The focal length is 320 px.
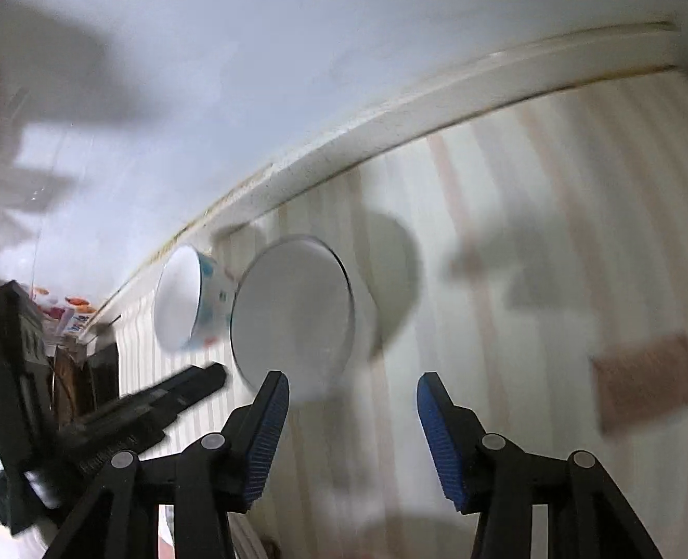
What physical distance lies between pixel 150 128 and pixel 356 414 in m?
0.286

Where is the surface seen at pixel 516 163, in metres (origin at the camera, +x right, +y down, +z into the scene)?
(0.120, -0.083, 0.191)

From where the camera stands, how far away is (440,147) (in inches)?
9.06

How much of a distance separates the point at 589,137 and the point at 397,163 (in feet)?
0.515

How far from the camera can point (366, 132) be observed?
0.809ft

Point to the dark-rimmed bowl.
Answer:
(294, 313)

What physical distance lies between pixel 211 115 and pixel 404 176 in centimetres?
16.4

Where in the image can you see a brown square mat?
(645,381)

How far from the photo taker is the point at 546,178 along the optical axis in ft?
0.580

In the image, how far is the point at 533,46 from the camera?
15.4cm

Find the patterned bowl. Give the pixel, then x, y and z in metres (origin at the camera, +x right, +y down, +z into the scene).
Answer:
(187,298), at (-0.187, 0.021, 0.354)

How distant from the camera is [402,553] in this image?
174mm

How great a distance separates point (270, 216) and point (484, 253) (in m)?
0.226

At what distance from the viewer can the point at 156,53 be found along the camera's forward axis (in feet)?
0.485

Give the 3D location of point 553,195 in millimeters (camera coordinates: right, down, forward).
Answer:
(135, -56, 173)

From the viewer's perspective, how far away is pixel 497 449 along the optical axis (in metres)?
0.066

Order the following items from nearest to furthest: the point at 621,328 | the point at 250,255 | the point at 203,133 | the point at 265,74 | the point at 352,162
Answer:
1. the point at 621,328
2. the point at 265,74
3. the point at 203,133
4. the point at 352,162
5. the point at 250,255

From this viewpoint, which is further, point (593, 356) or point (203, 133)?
point (203, 133)

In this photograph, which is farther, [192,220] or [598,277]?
[192,220]

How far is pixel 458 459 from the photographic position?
0.067 m
